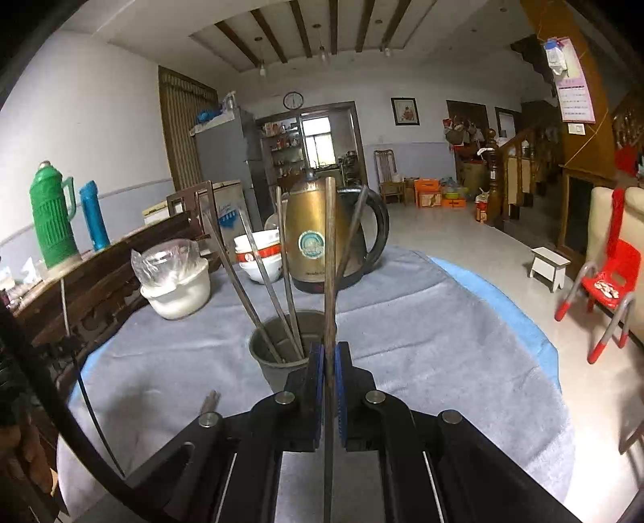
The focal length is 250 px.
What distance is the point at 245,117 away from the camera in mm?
2455

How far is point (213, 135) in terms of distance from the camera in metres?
2.360

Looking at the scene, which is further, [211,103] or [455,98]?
[455,98]

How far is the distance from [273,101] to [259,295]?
468.7 cm

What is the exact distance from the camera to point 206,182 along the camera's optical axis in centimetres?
142.9

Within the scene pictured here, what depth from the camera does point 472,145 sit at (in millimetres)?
3802

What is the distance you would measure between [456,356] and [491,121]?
5.803 meters

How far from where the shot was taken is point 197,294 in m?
0.490

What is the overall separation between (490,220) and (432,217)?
2.783ft

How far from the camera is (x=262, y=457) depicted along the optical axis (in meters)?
0.049

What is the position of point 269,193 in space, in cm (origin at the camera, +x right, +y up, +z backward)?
(-81.7, 131.4, -338.6)

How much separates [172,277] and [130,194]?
5.939 feet

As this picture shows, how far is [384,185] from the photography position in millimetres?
4166

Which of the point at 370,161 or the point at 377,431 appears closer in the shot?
the point at 377,431

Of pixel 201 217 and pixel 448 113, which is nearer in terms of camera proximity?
pixel 201 217

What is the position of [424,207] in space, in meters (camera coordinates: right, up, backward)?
(1.635, 1.271, -3.761)

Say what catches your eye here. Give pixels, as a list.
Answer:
- holder (278, 362)
- brownish chopstick (330, 258)

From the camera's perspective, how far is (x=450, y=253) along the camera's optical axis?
2.003 meters
